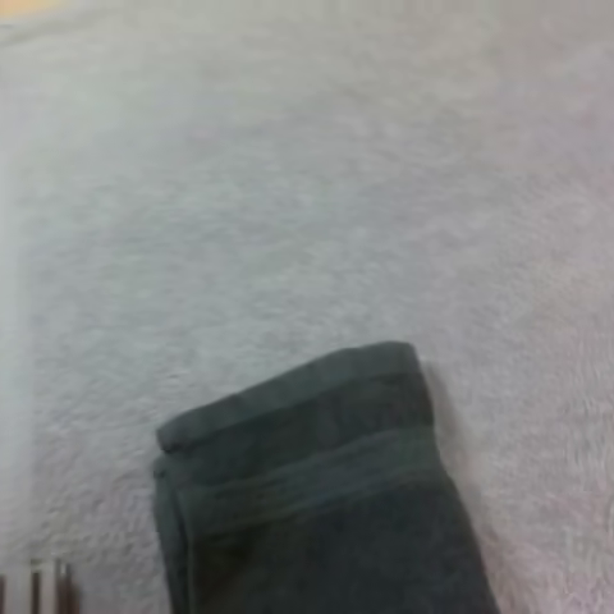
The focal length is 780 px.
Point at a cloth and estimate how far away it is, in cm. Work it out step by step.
Pixel: (307, 498)
Edges: (159, 532), (447, 476)
Size in pixels = √((447 − 159)² + (532 − 476)²) = 293 px
Real size ≈ 13.9 cm
Depth = focal length × real size / size in pixels = 780 × 13.9 / 293 = 37.0 cm
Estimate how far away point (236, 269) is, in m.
0.456
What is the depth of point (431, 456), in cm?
36.5
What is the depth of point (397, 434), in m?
0.368
